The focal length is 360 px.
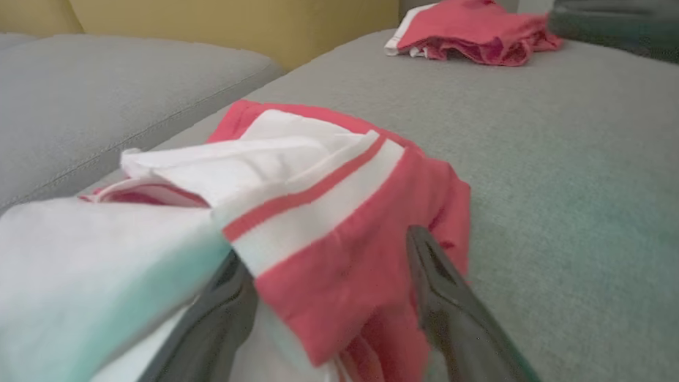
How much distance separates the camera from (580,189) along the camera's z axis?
21.7 centimetres

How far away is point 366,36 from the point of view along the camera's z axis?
1.789ft

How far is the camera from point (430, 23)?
1.330 feet

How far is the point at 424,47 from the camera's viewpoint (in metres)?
0.41

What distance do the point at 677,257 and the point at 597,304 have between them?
0.204 ft

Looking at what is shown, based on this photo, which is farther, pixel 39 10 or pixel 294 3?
pixel 39 10

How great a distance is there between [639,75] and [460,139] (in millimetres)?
221

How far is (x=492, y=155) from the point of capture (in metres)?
0.25

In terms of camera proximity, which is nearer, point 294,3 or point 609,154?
point 609,154

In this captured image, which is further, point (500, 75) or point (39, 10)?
point (39, 10)

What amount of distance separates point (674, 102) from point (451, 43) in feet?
0.66

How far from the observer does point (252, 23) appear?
704mm

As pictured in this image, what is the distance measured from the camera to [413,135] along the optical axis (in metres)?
0.27

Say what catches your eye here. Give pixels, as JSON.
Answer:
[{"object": "fabric", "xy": [319, 222]}]

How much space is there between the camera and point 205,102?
0.54 meters

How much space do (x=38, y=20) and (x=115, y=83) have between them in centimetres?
128.4

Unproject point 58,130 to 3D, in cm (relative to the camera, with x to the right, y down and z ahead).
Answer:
(-37.1, -8.0, 46.1)

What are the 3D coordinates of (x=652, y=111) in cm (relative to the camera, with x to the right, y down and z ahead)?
(25.3, -6.4, 28.6)
